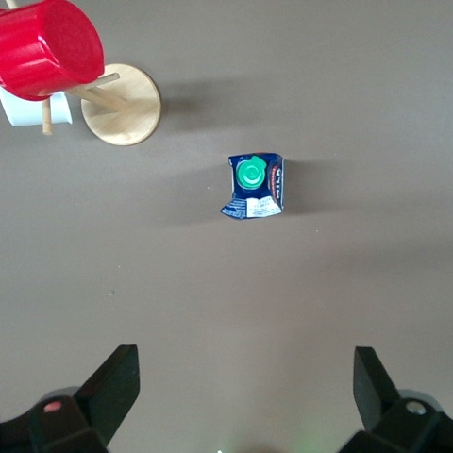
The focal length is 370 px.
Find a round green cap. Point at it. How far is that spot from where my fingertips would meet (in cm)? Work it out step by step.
Where the fingertips would meet: pixel (246, 368), depth ≈ 16.4 cm
Round green cap: pixel (250, 170), depth ≈ 40.4 cm
Ahead = object depth − fingertip depth = 40.4 − 16.4 = 24.0 cm
Right of the fingertips ≈ -1.0 cm
Down from the fingertips ≈ -12.9 cm
Total distance = √(ahead² + right² + down²) = √(24.0² + (-1.0)² + (-12.9)²) = 27.3 cm
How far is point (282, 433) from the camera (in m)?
0.675
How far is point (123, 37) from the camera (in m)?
0.567
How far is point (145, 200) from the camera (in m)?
0.609
